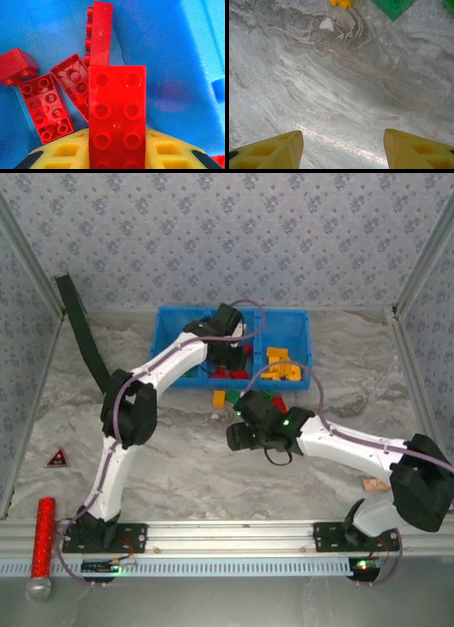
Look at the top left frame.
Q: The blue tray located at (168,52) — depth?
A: 8.2 cm
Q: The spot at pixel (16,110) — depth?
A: 14.0 cm
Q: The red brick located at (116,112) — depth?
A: 7.3 cm
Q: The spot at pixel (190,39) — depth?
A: 6.4 cm
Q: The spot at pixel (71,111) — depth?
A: 15.5 cm
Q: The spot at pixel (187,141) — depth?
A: 9.4 cm
